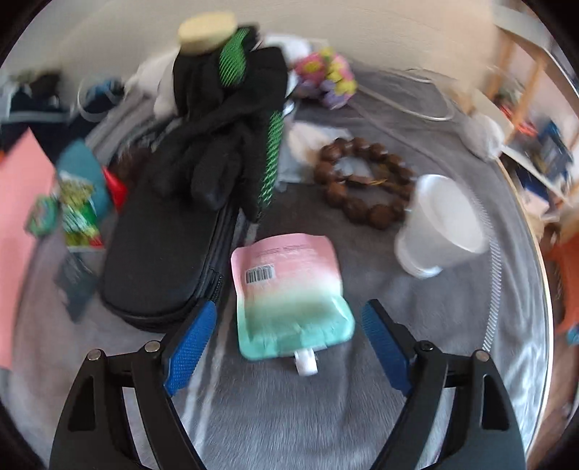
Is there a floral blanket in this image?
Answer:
no
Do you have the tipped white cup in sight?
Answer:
yes
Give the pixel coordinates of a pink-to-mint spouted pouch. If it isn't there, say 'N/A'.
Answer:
(290,289)
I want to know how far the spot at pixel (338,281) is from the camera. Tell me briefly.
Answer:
13.0 centimetres, roughly.
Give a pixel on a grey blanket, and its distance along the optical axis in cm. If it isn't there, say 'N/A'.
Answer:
(290,416), 9.9 centimetres
